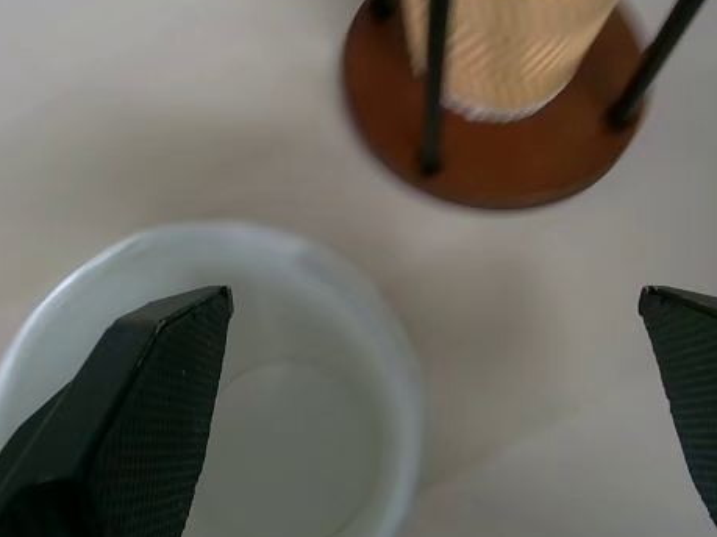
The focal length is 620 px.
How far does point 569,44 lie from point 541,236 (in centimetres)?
6.0

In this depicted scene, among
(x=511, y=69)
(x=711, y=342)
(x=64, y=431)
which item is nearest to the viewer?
(x=64, y=431)

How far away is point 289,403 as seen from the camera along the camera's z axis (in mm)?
180

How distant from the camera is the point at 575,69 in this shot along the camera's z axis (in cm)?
19.5

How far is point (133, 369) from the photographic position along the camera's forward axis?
69 millimetres

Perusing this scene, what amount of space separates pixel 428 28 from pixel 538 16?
3.0 cm

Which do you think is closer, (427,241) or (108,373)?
(108,373)

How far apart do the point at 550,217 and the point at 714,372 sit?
0.124 metres

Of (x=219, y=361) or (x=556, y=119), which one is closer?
(x=219, y=361)

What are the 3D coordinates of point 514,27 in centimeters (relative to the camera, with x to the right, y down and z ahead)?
(4.2, -6.5, 16.3)

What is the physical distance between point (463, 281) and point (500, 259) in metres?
0.014

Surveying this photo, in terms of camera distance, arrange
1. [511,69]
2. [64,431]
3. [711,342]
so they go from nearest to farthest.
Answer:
[64,431] → [711,342] → [511,69]

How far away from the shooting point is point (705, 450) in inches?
3.32

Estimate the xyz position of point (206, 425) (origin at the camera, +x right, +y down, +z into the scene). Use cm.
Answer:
(-2.3, 2.4, 9.3)

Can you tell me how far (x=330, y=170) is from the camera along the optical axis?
0.693 feet

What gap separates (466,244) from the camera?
20.0cm

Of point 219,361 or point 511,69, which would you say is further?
point 511,69

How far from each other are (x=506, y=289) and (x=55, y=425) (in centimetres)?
15.2

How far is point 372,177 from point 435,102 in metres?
0.043

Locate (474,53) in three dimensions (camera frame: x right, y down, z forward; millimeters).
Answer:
(34, -62, 177)

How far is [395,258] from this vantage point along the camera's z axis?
0.651ft

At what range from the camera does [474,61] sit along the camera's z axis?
18.0cm

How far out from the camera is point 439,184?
7.99 inches
